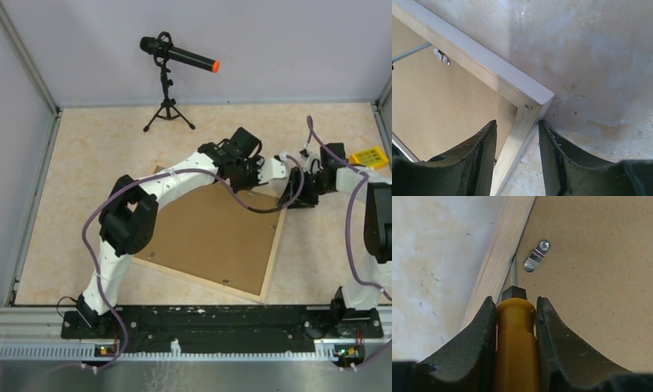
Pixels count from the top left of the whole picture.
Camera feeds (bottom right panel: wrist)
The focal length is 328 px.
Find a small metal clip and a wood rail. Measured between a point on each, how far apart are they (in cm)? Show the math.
Small metal clip: at (536, 255), depth: about 19.8 cm
Wood rail: at (527, 196), depth: about 19.0 cm
Difference in the image plane: about 3.5 cm
Depth difference = 19.8 - 19.0 = 0.8 cm
Distance = sqrt(difference in the image plane^2 + depth difference^2) = sqrt(3.5^2 + 0.8^2) = 3.6 cm
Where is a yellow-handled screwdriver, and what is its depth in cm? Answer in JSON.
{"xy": [519, 370], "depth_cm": 10.0}
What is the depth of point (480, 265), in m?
0.220
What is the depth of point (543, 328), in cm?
10.8
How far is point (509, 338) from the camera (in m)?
0.113
